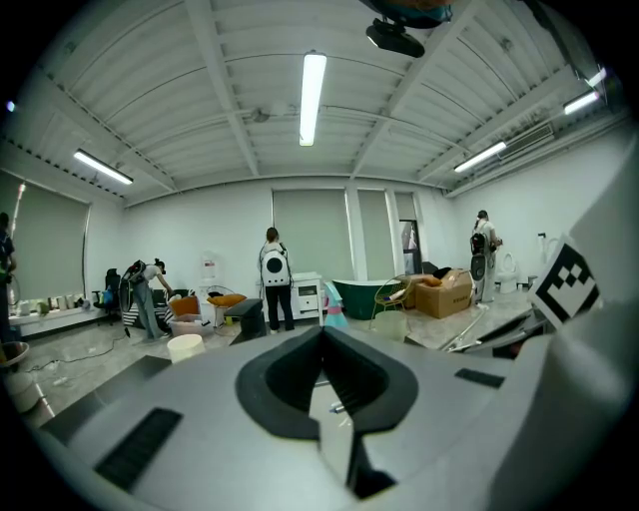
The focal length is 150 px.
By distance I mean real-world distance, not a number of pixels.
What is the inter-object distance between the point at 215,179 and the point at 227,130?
119.3 centimetres

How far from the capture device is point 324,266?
9.516ft

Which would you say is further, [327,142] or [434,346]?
[327,142]

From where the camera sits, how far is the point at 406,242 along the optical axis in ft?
11.09

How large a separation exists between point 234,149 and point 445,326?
155.81 inches

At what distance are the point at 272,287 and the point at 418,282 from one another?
234.8 cm

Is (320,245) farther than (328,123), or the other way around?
(320,245)

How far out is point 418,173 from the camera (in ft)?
9.37

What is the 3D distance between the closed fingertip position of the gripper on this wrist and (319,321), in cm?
238.7

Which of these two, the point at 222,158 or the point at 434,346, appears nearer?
the point at 434,346

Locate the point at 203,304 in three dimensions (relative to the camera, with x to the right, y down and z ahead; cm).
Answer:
(-199.7, 86.6, 212.9)

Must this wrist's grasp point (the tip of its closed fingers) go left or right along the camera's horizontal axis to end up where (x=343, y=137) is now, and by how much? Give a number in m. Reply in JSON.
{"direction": "right", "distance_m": 0.358}

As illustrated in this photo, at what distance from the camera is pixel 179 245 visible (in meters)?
2.36

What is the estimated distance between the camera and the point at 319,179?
289.8 cm

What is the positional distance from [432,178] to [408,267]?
2330mm

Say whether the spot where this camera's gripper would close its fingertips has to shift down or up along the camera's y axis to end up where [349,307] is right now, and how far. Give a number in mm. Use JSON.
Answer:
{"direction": "down", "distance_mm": 817}

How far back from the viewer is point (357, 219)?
2.96 metres

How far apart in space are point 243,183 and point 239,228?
36.88 inches

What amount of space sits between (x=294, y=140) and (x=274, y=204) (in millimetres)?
1257

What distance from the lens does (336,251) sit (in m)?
2.96

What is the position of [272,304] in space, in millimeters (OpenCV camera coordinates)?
(-632, 668, 1882)

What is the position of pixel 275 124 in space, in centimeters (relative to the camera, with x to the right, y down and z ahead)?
(-59.5, -173.1, 158.6)

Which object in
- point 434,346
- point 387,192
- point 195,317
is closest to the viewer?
point 434,346

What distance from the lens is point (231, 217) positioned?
101.91 inches

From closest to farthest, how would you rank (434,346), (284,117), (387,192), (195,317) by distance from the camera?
(434,346), (284,117), (195,317), (387,192)

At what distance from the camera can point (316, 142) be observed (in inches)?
80.27

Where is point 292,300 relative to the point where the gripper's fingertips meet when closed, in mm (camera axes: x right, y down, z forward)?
(-424, 641, 2057)
